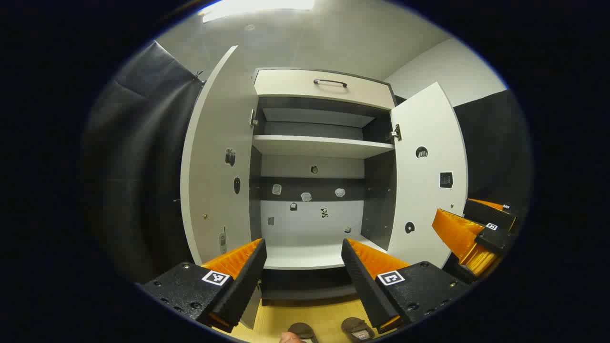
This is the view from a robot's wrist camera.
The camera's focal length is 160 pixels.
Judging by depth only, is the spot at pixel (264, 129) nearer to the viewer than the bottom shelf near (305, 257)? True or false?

False.

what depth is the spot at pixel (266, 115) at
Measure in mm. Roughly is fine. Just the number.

559

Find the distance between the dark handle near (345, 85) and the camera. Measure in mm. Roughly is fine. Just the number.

419

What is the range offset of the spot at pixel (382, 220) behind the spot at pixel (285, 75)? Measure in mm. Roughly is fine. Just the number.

74

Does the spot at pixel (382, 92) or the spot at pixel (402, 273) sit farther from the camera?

spot at pixel (382, 92)

